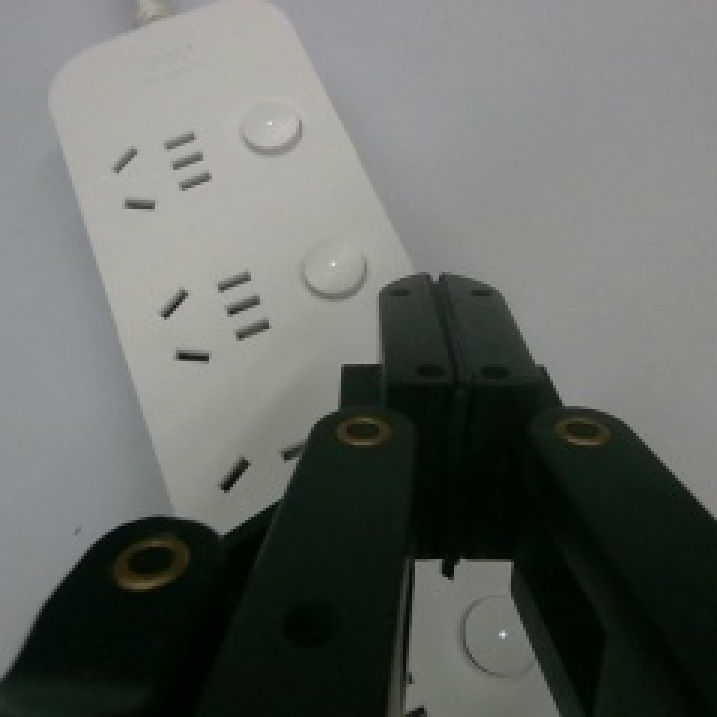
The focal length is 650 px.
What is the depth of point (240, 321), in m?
0.146
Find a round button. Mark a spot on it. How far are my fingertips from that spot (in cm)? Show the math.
Where the fingertips would meet: at (449, 370), depth ~ 11.2 cm
Round button: at (270, 120), depth ~ 16.2 cm
Forward = object depth - fingertip depth = 16.2 - 11.2 = 5.0 cm
Right of the fingertips ~ -4.0 cm
Down from the fingertips ~ -6.2 cm
Straight-line distance = sqrt(forward**2 + right**2 + down**2) = sqrt(5.0**2 + (-4.0)**2 + (-6.2)**2) = 8.9 cm
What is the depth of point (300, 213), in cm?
15.5
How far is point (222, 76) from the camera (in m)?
0.170
